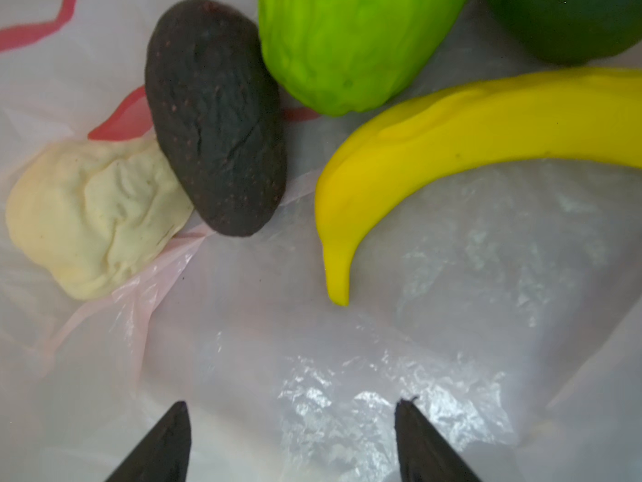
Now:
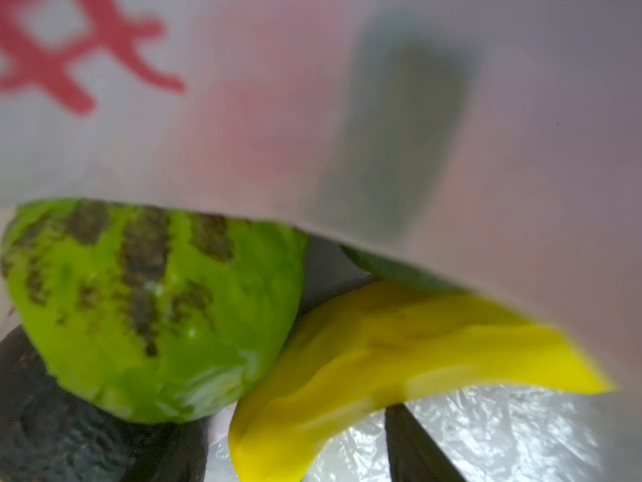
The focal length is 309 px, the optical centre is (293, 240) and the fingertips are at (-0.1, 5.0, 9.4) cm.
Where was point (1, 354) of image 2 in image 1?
[187, 2]
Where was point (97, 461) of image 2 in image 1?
[236, 108]
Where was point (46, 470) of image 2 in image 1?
[198, 94]
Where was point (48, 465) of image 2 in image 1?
[202, 91]
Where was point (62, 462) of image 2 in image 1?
[212, 93]
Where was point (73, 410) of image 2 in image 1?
[233, 57]
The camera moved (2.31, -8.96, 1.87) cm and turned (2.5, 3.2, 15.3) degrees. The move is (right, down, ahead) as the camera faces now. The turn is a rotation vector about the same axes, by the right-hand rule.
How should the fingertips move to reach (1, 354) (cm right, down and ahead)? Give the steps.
Same point in image 1: (187, 2)
Lens distortion: small, but non-square pixels can throw off triangulation
Depth by eye ≈ 9.2 cm
Right of the camera ≈ -8.7 cm
Down from the camera ≈ 3.2 cm
Offset = (right, down, depth) − fingertips = (-8.7, 3.2, 9.2) − (-0.1, 5.0, 9.4) = (-8.6, -1.8, -0.2) cm
Between the fingers? no
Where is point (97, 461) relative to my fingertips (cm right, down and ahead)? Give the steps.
Same point in image 1: (236, 108)
Lens distortion: small
Without the rotation = (236, 108) rotated by (-2.5, -3.2, -15.3) degrees = (188, 144)
Shift in y = 144 − 461 = -317 px
Pixels from centre = 144 − 240 = -96 px
Depth = (focal length × move down − pixels from centre × move ahead) ÷ shift = (309 × (-8.96) − (-96) × 1.87) ÷ (-317) = (-2768.64 − (-179.52)) ÷ (-317) = -2589.12 ÷ (-317) = 8.2 cm
Right of the camera ≈ -5.2 cm
Down from the camera ≈ 5.5 cm
Offset = (right, down, depth) − fingertips = (-5.2, 5.5, 8.2) − (-0.1, 5.0, 9.4) = (-5.1, 0.5, -1.2) cm
Between the fingers? no
